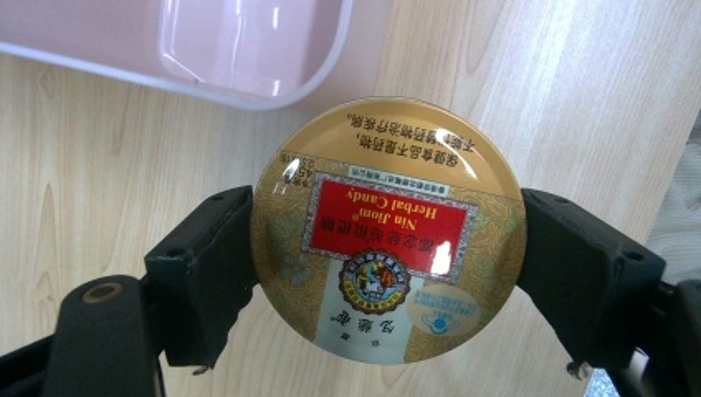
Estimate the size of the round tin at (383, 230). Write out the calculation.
Real size ≈ 6.7 cm
Edge pixels: (252, 230), (524, 230)
Size in pixels = 524 - 252 = 272 px
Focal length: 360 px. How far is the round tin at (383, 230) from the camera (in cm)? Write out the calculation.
Distance = focal length * real size / size in pixels = 360 * 6.7 / 272 = 8.9 cm
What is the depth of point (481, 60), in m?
0.208
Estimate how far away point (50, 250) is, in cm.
28.0
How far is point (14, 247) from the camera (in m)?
0.285
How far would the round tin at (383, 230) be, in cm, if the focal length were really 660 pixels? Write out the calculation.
Distance = focal length * real size / size in pixels = 660 * 6.7 / 272 = 16.3 cm
